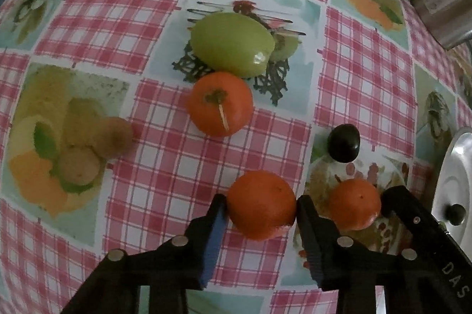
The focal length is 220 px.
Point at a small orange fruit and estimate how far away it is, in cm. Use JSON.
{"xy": [261, 200], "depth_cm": 10.6}
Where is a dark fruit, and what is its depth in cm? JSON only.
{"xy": [344, 139], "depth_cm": 13.6}
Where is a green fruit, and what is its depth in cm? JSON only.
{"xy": [231, 42], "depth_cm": 11.2}
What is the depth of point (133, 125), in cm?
12.3
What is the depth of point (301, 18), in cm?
16.4
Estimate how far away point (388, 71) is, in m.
0.18
